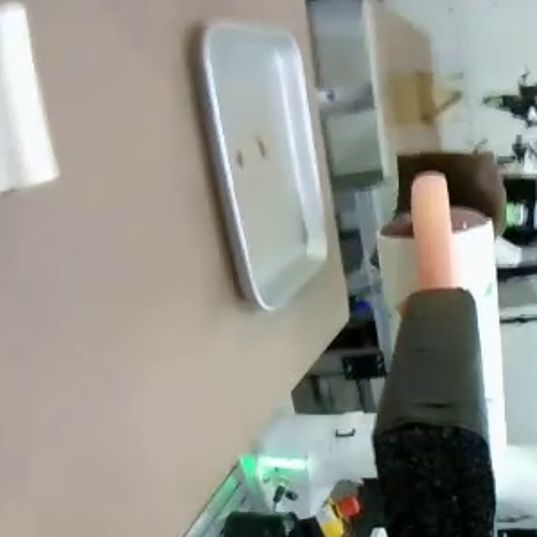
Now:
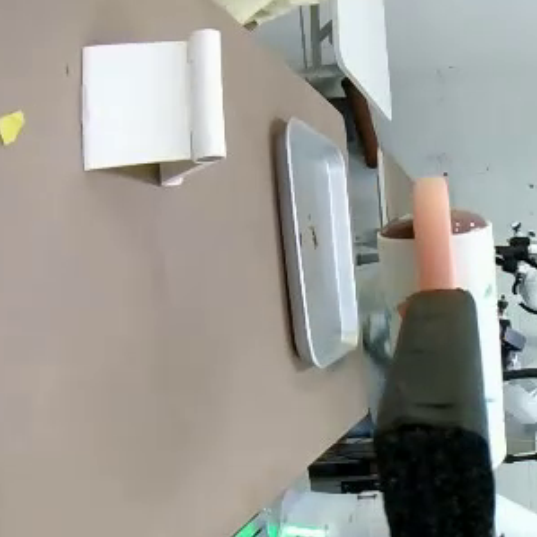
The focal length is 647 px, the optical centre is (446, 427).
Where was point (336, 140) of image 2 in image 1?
[287, 22]
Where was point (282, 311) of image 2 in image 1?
[220, 257]
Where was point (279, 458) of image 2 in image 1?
[229, 429]
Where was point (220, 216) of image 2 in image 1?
[113, 184]
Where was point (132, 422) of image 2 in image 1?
[22, 495]
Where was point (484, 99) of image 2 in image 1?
out of view
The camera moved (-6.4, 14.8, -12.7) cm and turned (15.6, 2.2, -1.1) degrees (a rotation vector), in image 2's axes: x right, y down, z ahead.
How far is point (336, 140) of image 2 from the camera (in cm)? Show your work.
Match in image 1: (287, 22)
Lens distortion: too large to triangulate
Depth ≈ 110.9 cm
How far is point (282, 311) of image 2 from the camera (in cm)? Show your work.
Match in image 1: (220, 257)
Lens distortion: too large to triangulate
Depth ≈ 83.4 cm
